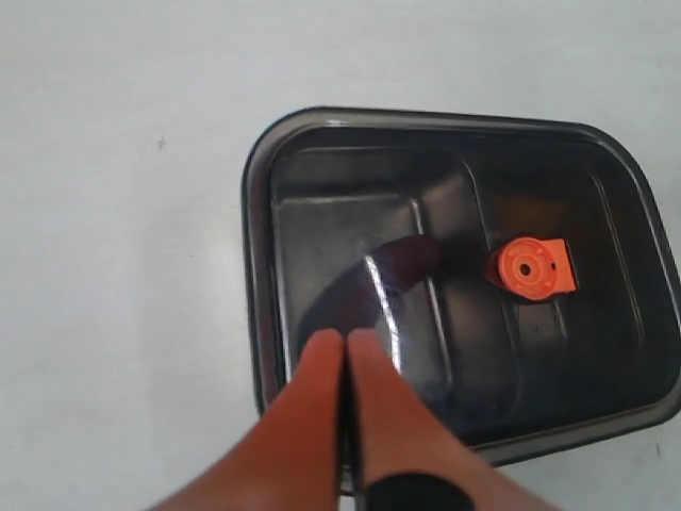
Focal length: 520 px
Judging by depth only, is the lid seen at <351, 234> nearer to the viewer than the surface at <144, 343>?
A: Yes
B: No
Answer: B
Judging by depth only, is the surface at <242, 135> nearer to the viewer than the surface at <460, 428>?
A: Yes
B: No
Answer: B
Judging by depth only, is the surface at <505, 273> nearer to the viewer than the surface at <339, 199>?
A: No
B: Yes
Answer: B
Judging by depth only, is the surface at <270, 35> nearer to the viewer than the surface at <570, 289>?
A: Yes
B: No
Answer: B
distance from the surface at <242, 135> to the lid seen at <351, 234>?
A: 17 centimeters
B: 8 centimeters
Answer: B
